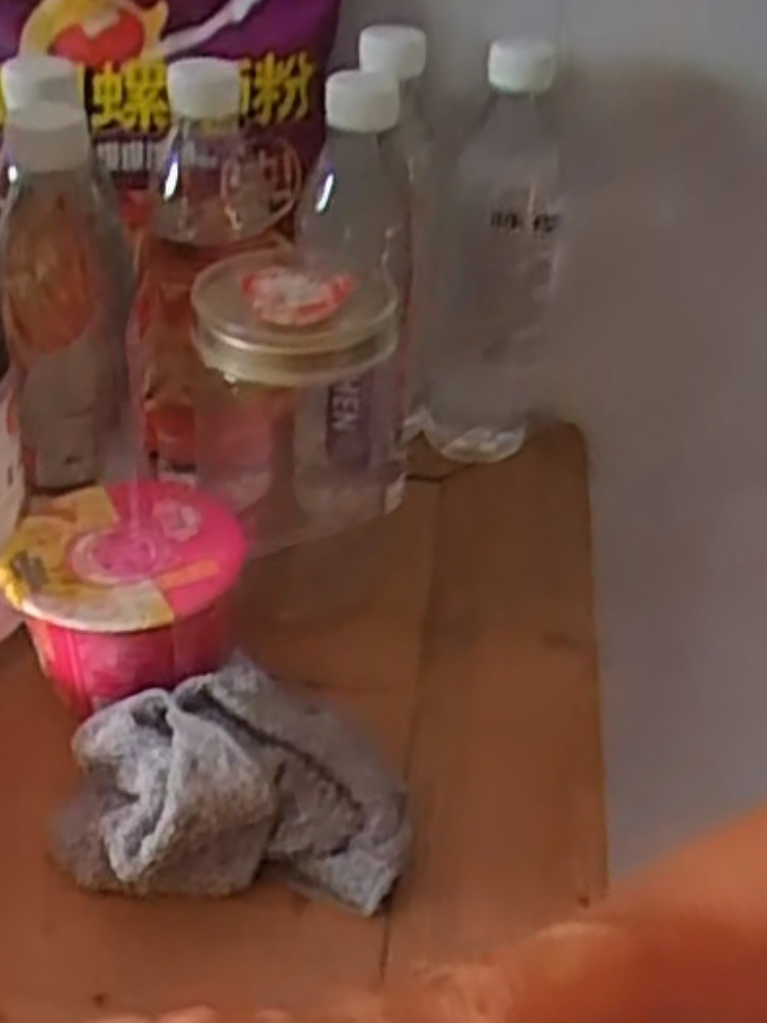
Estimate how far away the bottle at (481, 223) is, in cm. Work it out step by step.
Opposite edges: (529, 39), (471, 462)
Physical size ≈ 23.1 cm
Apparent size = √((529 - 471)² + (462 - 39)²) = 427 px
Focal length ≈ 1240 px
Distance = focal length · physical size / apparent size = 1240 · 23.1 / 427 = 67.1 cm
